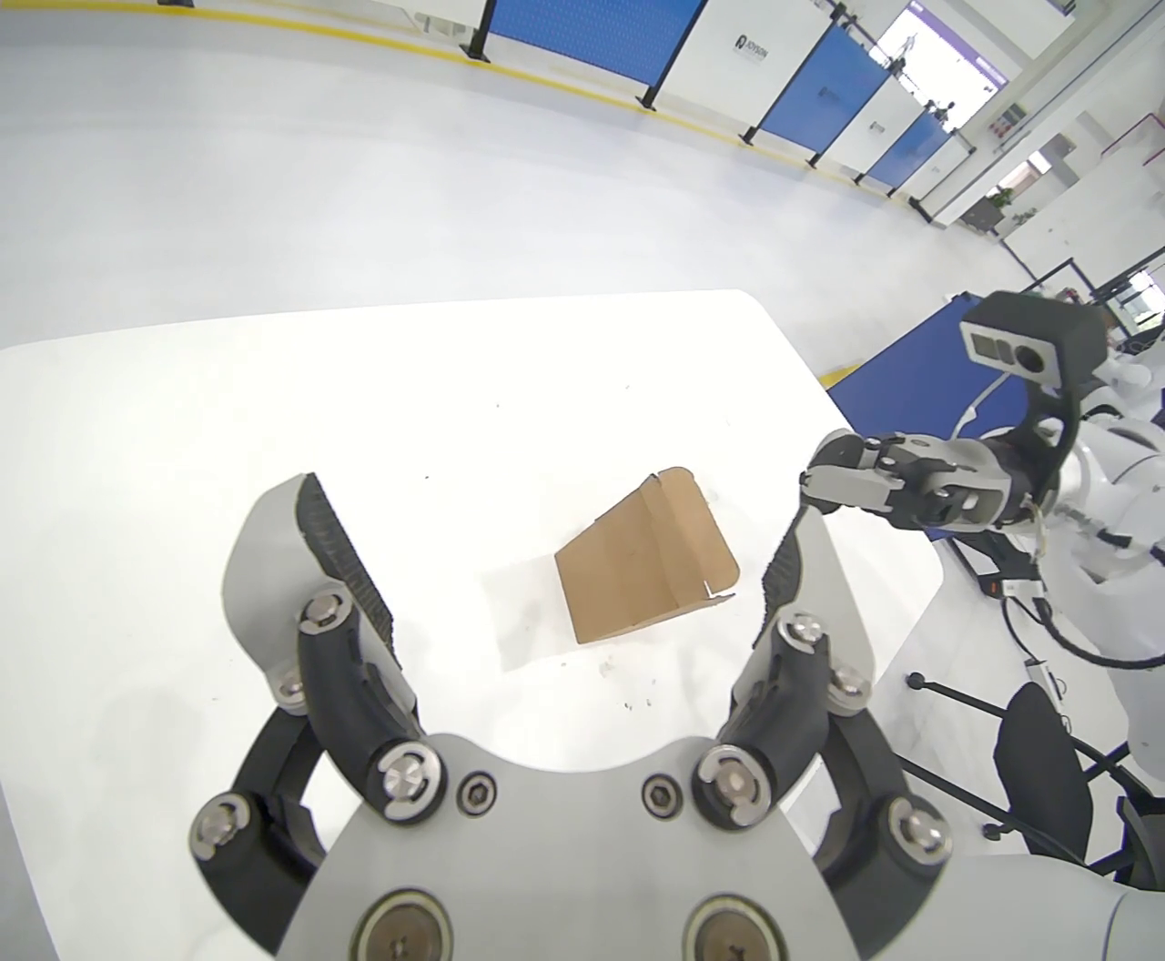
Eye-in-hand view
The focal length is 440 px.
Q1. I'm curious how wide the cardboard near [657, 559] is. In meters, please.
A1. 0.081 m

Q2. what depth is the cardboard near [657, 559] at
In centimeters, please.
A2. 27.2 cm

